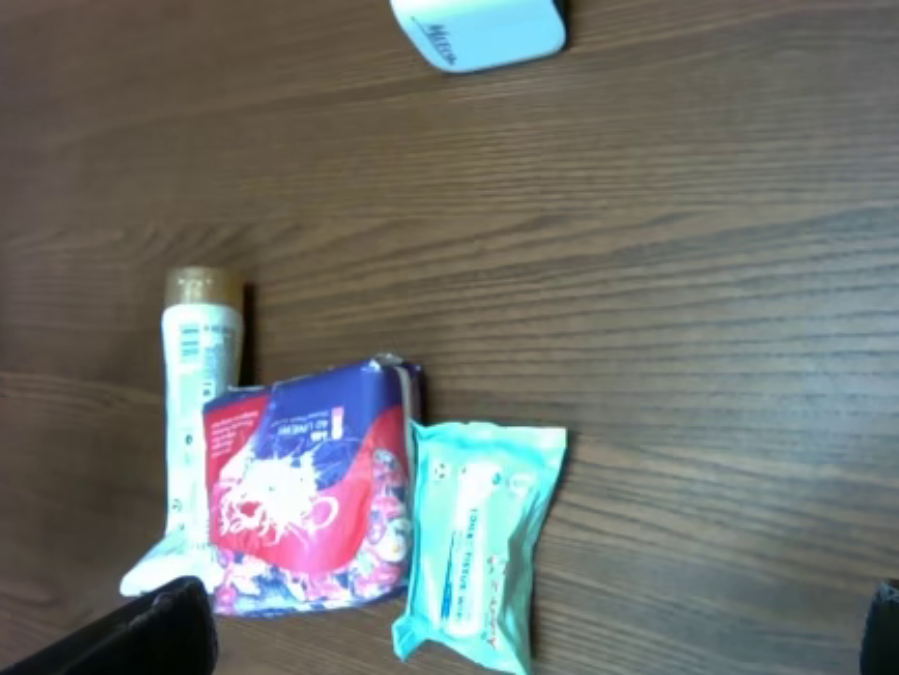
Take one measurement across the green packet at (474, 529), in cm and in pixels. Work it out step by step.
Physical size ≈ 11.4 cm
Edge pixels: (456, 651), (490, 426)
Apparent size = √((490 - 456)² + (651 - 426)²) = 228 px
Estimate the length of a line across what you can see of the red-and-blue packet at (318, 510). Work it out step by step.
Physical size ≈ 11.9 cm
Edge pixels: (309, 378), (325, 609)
Apparent size = √((325 - 309)² + (609 - 378)²) = 232 px
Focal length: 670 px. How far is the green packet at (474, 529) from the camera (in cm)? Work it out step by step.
Depth = focal length · physical size / apparent size = 670 · 11.4 / 228 = 33.5 cm
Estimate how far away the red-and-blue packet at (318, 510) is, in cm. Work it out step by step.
Depth = focal length · physical size / apparent size = 670 · 11.9 / 232 = 34.4 cm
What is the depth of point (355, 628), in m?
0.392
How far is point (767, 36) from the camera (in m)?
0.335
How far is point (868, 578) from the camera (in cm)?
28.8
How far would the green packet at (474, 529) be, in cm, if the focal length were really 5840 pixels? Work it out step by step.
Depth = focal length · physical size / apparent size = 5840 · 11.4 / 228 = 292.0 cm
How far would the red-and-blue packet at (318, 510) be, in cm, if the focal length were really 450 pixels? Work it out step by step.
Depth = focal length · physical size / apparent size = 450 · 11.9 / 232 = 23.1 cm
